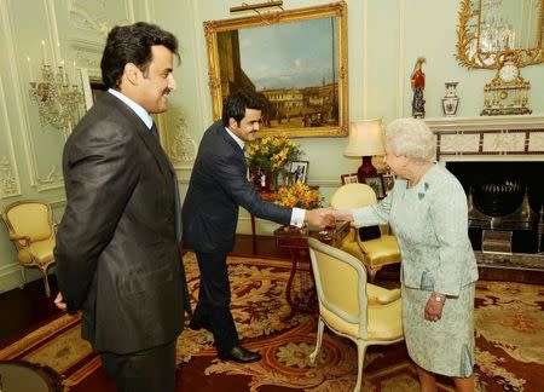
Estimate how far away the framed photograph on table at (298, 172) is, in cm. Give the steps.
Edges: (301, 160), (301, 183)
Real span ≈ 31.1 cm
Span in the image = 183 - 160 = 23 px
Focal length ≈ 400 px
Distance = focal length × real span / span in the image = 400 × 31.1 / 23 = 540.9 cm
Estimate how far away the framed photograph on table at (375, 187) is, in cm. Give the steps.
Edges: (374, 176), (379, 199)
Real span ≈ 28.6 cm
Span in the image = √((379 - 374)² + (199 - 176)²) = 24 px
Distance = focal length × real span / span in the image = 400 × 28.6 / 24 = 476.7 cm
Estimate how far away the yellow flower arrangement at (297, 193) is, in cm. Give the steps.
Edges: (274, 196), (321, 201)
Real span ≈ 37.4 cm
Span in the image = √((321 - 274)² + (201 - 196)²) = 47 px
Distance = focal length × real span / span in the image = 400 × 37.4 / 47 = 318.3 cm
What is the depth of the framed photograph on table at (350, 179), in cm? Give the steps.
Edges: (340, 180), (358, 177)
Real span ≈ 22.2 cm
Span in the image = √((358 - 340)² + (180 - 177)²) = 18 px
Distance = focal length × real span / span in the image = 400 × 22.2 / 18 = 493.3 cm
